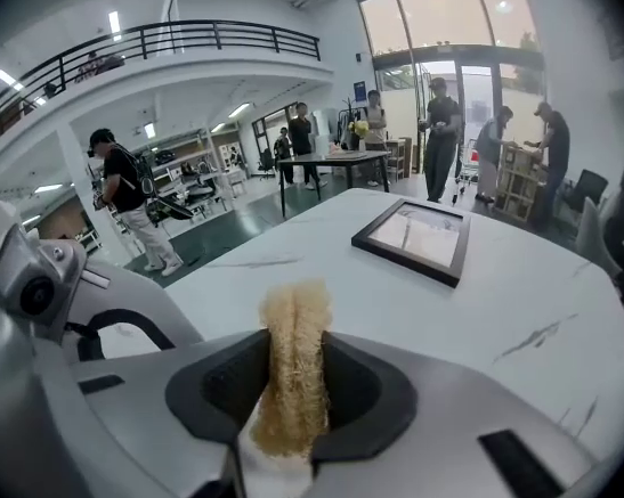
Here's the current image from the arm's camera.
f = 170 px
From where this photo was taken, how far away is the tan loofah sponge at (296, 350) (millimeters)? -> Approx. 93 mm
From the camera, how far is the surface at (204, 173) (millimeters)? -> Approx. 2660 mm
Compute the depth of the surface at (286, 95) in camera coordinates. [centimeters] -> Approx. 378.7 cm
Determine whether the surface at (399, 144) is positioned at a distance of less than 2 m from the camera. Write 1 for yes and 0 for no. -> 0
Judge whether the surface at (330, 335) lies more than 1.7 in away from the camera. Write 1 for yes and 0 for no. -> 1
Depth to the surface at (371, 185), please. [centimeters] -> Approx. 293.1 cm
